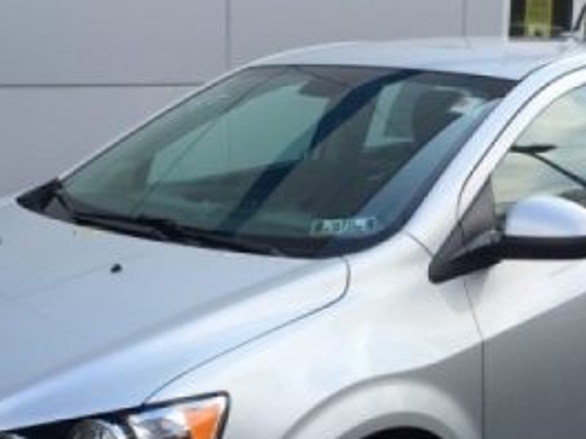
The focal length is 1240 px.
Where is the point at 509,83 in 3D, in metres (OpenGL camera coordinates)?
(0.63, 0.39, -3.62)

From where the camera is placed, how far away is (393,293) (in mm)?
2978

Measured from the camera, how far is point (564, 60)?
3.80 meters

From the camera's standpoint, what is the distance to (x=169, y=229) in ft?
11.0

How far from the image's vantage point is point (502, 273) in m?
3.22

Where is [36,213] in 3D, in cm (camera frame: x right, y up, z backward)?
(-76, 1, -373)

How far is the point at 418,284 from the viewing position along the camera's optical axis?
120 inches

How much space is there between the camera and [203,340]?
8.78ft

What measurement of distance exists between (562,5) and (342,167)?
6790mm

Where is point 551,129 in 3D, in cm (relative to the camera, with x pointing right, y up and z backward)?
(75, 26, -359)

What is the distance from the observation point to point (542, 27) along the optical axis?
31.7 feet

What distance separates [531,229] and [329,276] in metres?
0.54

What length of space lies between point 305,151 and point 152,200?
47 cm

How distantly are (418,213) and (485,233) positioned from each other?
0.64 ft

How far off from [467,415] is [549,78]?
3.70 feet

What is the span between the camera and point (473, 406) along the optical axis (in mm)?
3088

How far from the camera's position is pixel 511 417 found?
3.22 metres

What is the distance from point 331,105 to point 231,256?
87 cm
